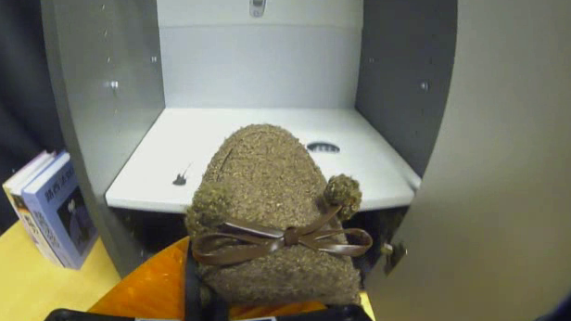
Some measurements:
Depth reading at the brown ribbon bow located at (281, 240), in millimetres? 123 mm.
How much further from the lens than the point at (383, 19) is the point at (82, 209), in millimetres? 91 mm.
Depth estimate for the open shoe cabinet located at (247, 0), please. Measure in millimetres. 423 mm.
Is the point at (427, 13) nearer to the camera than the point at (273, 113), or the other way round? The point at (427, 13).
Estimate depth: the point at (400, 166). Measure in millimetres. 372 mm.
